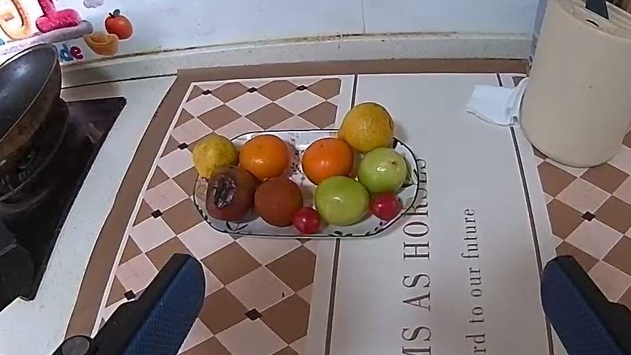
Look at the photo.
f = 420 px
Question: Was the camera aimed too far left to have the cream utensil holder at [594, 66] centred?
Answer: yes

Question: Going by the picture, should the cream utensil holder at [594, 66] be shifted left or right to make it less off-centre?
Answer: left

